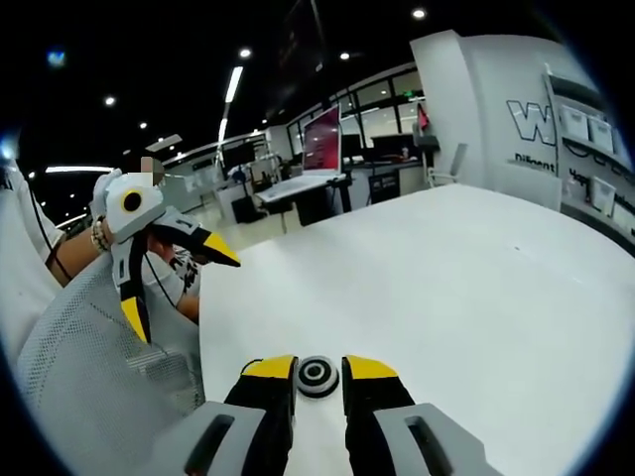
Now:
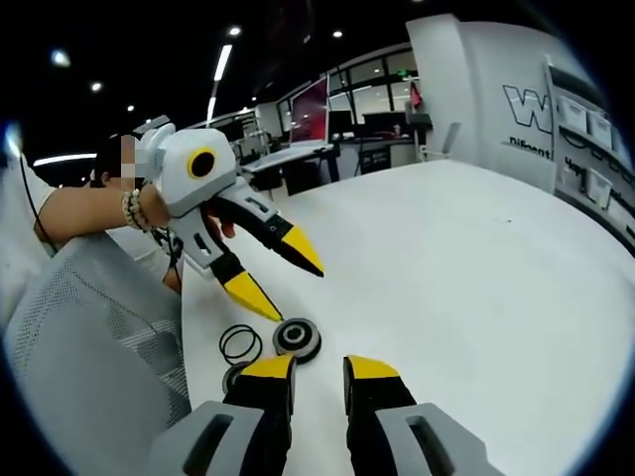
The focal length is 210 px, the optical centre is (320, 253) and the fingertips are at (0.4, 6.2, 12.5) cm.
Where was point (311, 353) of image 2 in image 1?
[329, 389]
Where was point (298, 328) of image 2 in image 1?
[317, 366]
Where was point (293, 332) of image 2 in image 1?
[313, 370]
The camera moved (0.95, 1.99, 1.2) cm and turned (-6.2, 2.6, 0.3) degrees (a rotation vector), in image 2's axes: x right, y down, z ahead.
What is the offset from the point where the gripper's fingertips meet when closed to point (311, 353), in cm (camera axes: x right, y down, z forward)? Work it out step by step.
Same point in image 1: (329, 389)
Lens distortion: too large to triangulate
Estimated depth ≈ 16.5 cm
Right of the camera ≈ -0.8 cm
Down from the camera ≈ 8.6 cm
Offset = (right, down, depth) − fingertips = (-0.8, 8.6, 16.5) − (0.4, 6.2, 12.5) = (-1.2, 2.4, 4.0) cm
Between the fingers? no
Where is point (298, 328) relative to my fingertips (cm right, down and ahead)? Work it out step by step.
Same point in image 1: (317, 366)
Lens distortion: too large to triangulate
Estimated depth ≈ 17.9 cm
Right of the camera ≈ -2.0 cm
Down from the camera ≈ 6.8 cm
Offset = (right, down, depth) − fingertips = (-2.0, 6.8, 17.9) − (0.4, 6.2, 12.5) = (-2.4, 0.6, 5.4) cm
Between the fingers? no
